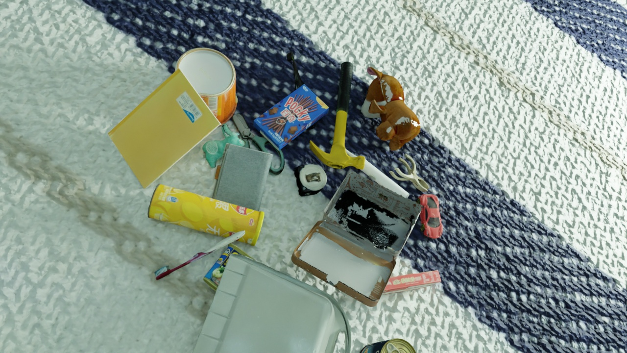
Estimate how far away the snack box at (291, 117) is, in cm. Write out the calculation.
Edges: (265, 136), (317, 96)
True size across the view: about 14.8 cm
Size in pixels = sqrt((317 - 265)^2 + (136 - 96)^2) = 66 px
Focal length: about 450 px
Distance = focal length * true size / size in pixels = 450 * 14.8 / 66 = 100.9 cm
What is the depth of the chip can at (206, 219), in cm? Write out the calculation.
Edges: (151, 200), (260, 229)
True size across the view: about 22.1 cm
Size in pixels = sqrt((260 - 151)^2 + (229 - 200)^2) = 113 px
Distance = focal length * true size / size in pixels = 450 * 22.1 / 113 = 88.0 cm
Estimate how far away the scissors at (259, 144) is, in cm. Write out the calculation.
Edges: (234, 114), (282, 170)
True size across the view: about 16.5 cm
Size in pixels = sqrt((282 - 234)^2 + (170 - 114)^2) = 74 px
Distance = focal length * true size / size in pixels = 450 * 16.5 / 74 = 100.3 cm
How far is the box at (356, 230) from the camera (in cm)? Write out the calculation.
Edges: (386, 187), (332, 285)
True size across the view: about 22.2 cm
Size in pixels = sqrt((386 - 332)^2 + (285 - 187)^2) = 112 px
Distance = focal length * true size / size in pixels = 450 * 22.2 / 112 = 89.2 cm
